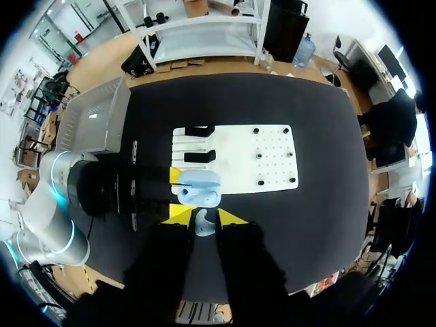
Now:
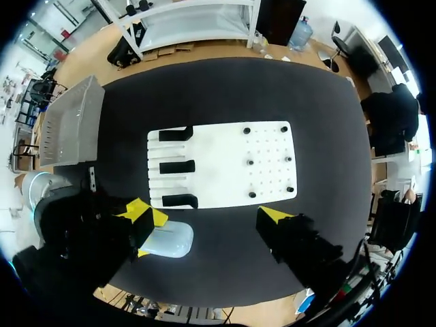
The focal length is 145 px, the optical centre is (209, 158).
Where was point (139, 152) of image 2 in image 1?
[162, 147]
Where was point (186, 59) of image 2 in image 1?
[198, 73]
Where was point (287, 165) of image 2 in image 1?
[289, 160]
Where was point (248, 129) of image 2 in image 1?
[257, 130]
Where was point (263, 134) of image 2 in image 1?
[269, 134]
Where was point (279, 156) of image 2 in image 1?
[282, 152]
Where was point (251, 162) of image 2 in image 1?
[260, 156]
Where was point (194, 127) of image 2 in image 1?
[215, 125]
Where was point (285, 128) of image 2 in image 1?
[287, 130]
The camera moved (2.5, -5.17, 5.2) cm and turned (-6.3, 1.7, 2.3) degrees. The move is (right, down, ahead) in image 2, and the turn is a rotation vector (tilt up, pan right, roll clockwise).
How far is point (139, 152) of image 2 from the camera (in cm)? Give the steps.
In image 1: (162, 147)
Lens distortion: too large to triangulate
Depth by eye: about 28.1 cm
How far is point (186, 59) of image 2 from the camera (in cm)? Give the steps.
In image 1: (198, 73)
Lens distortion: too large to triangulate
Depth by eye: about 110.3 cm
